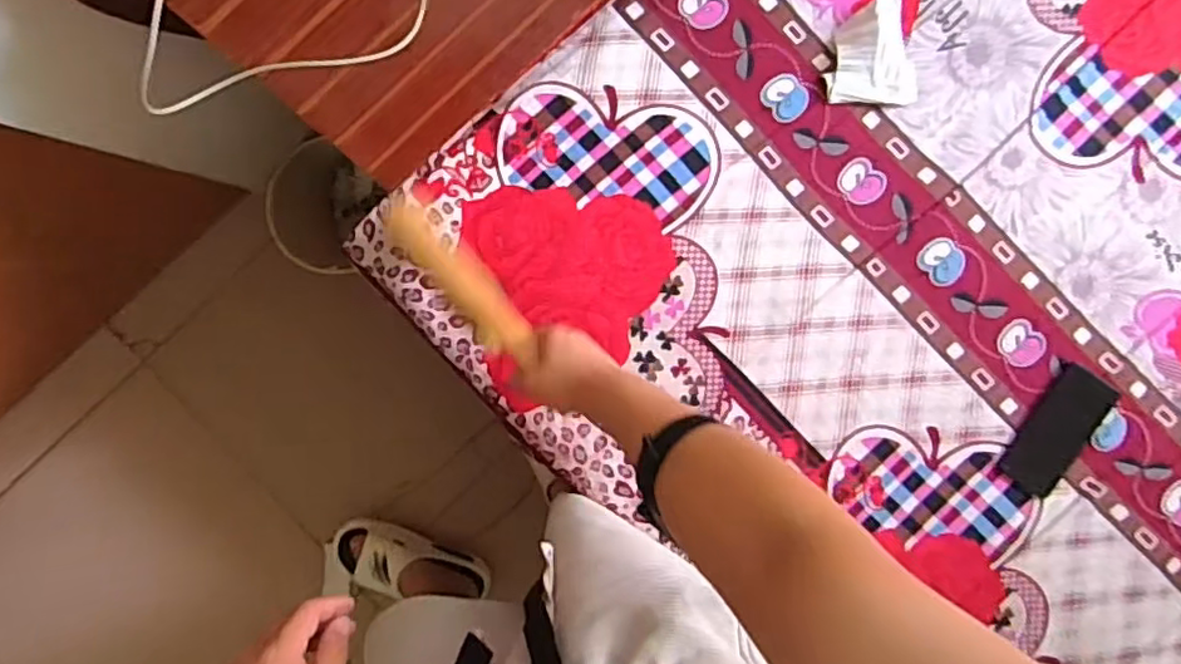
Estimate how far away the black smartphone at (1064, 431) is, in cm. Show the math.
Edge pixels: (1096, 376), (1014, 490)
True size across the view ≈ 18.0 cm
Apparent size = sqrt((1096 - 1014)^2 + (490 - 376)^2) = 140 px
Focal length ≈ 750 px
Distance = focal length * true size / apparent size = 750 * 18.0 / 140 = 96.4 cm
